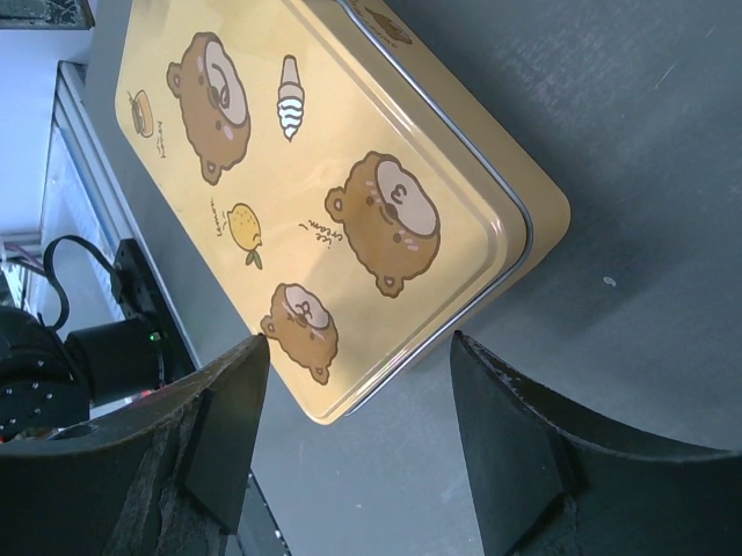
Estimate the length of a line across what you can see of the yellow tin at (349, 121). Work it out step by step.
Actual span ≈ 12.4 cm
Edge pixels: (194, 244), (433, 55)
Span in pixels = √((433 - 194)² + (244 - 55)²) = 305 px
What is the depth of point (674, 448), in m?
0.06
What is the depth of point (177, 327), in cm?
37.4
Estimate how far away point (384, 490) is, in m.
0.23
